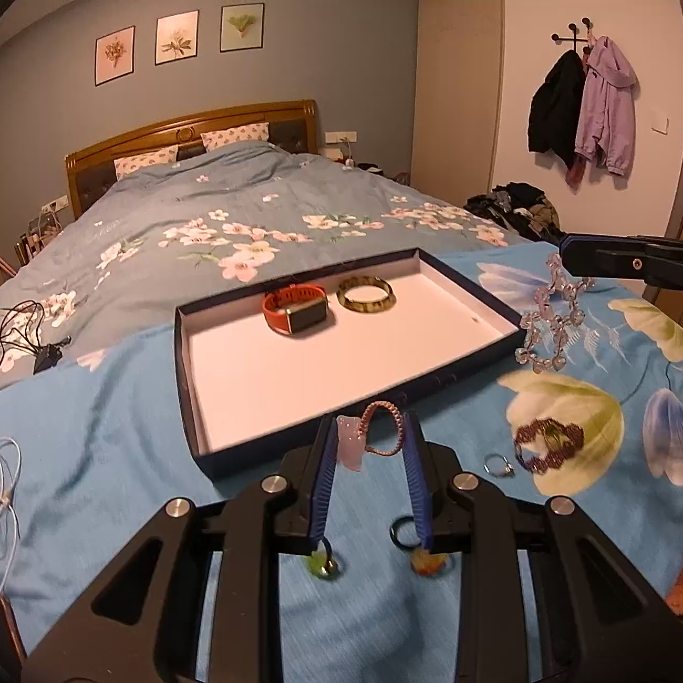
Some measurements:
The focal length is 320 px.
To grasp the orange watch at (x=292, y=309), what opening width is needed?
2.5 in or so.

